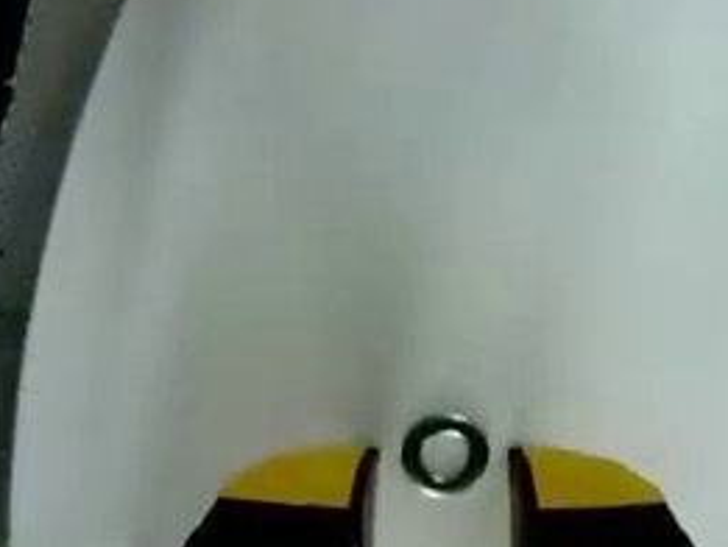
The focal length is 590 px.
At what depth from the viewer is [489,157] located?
0.132 m

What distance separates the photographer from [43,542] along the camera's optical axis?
14.2 cm

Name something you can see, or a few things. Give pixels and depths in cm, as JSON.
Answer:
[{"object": "small washer", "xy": [444, 453], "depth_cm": 13.0}]

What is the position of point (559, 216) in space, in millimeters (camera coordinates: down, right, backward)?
(-13, 45, -130)

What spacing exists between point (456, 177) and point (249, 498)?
8.3cm

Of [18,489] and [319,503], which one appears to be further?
[18,489]

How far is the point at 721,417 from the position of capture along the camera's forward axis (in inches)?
4.88

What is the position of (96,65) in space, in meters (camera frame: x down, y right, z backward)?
(-0.060, -0.083, -0.160)

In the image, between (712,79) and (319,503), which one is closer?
(319,503)

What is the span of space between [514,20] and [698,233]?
0.069 metres

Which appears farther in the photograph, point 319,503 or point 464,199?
point 464,199

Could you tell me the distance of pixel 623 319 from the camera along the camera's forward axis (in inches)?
5.02

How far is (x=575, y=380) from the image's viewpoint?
0.128 m

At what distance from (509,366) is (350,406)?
0.121 feet

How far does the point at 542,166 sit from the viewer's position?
0.131 m

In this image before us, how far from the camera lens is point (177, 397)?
0.453 ft

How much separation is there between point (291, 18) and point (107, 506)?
5.37 inches

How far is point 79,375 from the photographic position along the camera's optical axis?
0.141 m
